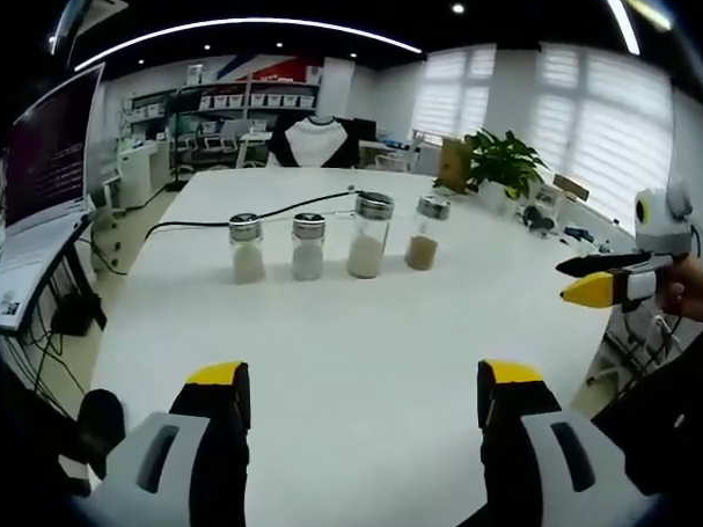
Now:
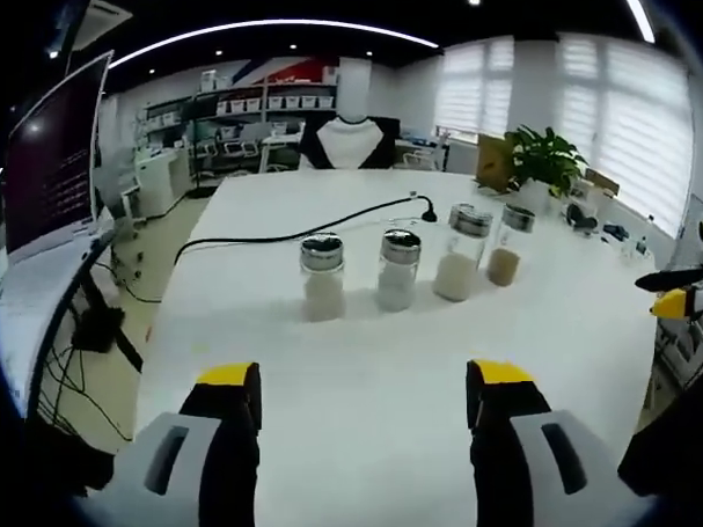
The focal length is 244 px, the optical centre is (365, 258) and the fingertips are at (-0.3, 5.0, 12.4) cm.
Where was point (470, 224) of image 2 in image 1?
[373, 209]
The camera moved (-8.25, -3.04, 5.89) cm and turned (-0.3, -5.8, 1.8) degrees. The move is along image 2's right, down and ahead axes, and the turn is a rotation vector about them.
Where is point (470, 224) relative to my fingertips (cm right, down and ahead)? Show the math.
Same point in image 1: (373, 209)
Lens distortion: too large to triangulate
Estimated depth ≈ 26.3 cm
Right of the camera ≈ 12.2 cm
Down from the camera ≈ -4.0 cm
Offset = (right, down, depth) - fingertips = (12.2, -4.0, 26.3) - (-0.3, 5.0, 12.4) = (12.5, -9.0, 13.9) cm
Would the fingertips close on that exact spot? no
